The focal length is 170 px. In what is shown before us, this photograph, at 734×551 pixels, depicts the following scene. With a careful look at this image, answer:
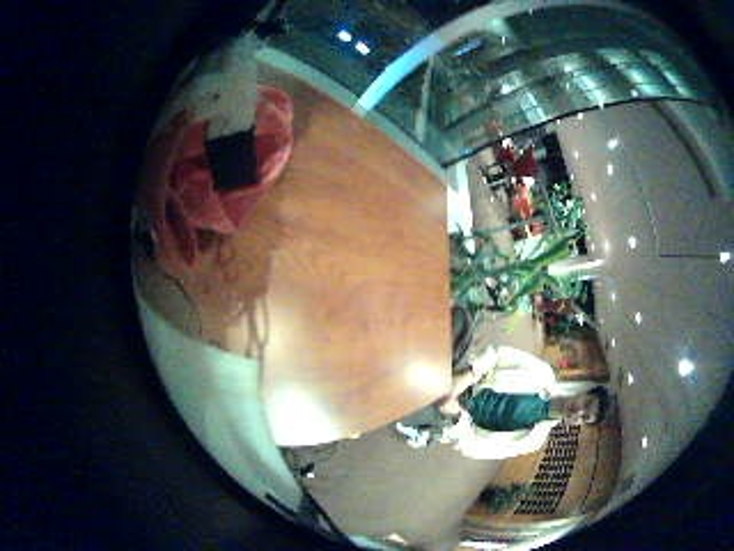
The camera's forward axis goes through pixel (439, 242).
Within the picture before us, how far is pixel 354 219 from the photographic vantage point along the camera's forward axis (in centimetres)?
27.3

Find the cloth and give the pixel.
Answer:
(258,134)

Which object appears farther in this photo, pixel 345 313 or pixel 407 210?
pixel 407 210

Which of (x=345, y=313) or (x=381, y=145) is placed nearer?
(x=345, y=313)

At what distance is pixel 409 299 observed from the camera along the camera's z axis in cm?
33.1

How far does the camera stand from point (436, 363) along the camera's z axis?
343 millimetres

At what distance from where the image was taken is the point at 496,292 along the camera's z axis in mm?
946

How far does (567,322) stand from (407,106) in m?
7.194

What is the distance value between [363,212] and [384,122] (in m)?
0.730

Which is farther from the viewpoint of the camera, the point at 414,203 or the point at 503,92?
the point at 503,92

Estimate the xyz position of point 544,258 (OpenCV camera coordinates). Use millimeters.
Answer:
(369, 56, 549)

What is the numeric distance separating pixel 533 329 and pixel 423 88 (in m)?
5.745

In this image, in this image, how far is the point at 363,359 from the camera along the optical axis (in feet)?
0.733

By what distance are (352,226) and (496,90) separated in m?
0.910

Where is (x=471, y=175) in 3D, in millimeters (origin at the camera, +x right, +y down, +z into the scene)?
(584, -1252, 3076)

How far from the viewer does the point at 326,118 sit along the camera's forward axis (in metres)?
0.248

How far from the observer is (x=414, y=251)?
1.221 ft

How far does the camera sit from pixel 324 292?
0.683 ft
